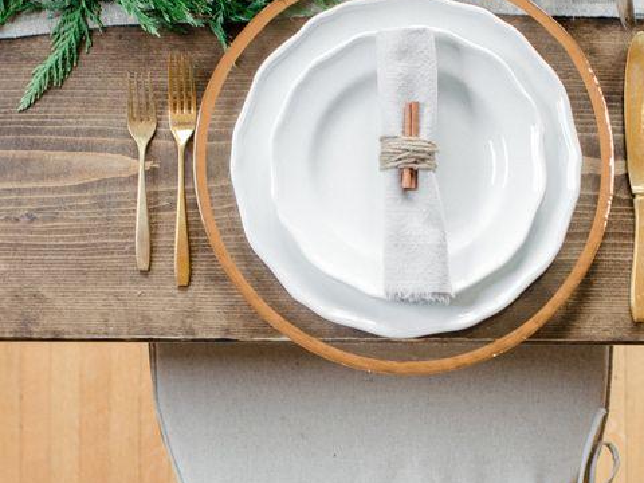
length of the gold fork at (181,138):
0.186 m
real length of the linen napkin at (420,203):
0.199 m
